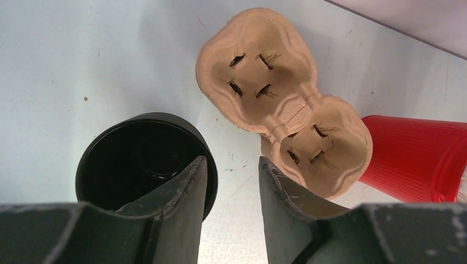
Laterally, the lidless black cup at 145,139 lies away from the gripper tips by 79 millimetres left.
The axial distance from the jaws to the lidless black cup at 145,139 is 49 millimetres.
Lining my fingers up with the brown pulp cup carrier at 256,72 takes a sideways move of 27 millimetres right.
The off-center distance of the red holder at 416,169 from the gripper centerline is 191 millimetres right.
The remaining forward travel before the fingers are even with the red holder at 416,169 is 44 millimetres.
